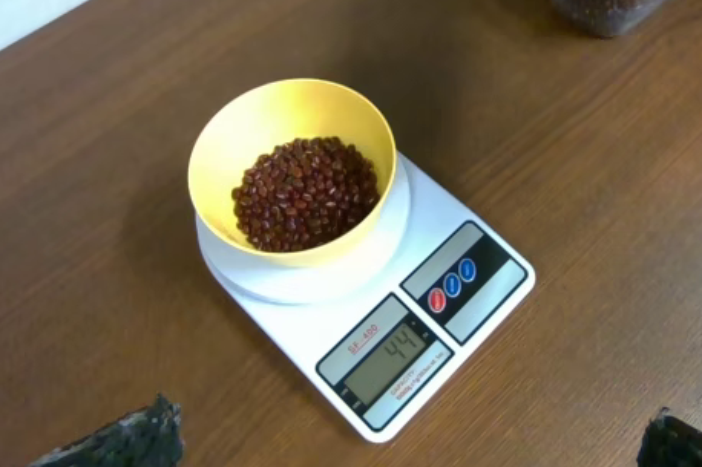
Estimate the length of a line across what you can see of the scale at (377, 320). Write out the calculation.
Physical span ≈ 15.0 cm
Edge pixels: (277, 344), (437, 185)
Span in pixels = √((437 − 277)² + (344 − 185)²) = 226 px
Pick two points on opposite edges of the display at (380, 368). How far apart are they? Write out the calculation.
Physical span ≈ 5.2 cm
Edge pixels: (355, 394), (415, 334)
Span in pixels = √((415 − 355)² + (394 − 334)²) = 85 px
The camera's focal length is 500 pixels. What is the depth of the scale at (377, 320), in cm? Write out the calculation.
Depth = focal length × physical span ÷ span in pixels = 500 × 15.0 ÷ 226 = 33.2 cm
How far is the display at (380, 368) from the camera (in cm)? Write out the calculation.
Depth = focal length × physical span ÷ span in pixels = 500 × 5.2 ÷ 85 = 30.6 cm
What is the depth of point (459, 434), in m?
0.305
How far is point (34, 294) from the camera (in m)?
0.347
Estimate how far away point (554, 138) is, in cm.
39.1
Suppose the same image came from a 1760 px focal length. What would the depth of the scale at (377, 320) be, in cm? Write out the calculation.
Depth = focal length × physical span ÷ span in pixels = 1760 × 15.0 ÷ 226 = 116.8 cm
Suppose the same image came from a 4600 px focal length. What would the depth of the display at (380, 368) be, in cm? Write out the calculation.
Depth = focal length × physical span ÷ span in pixels = 4600 × 5.2 ÷ 85 = 281.4 cm
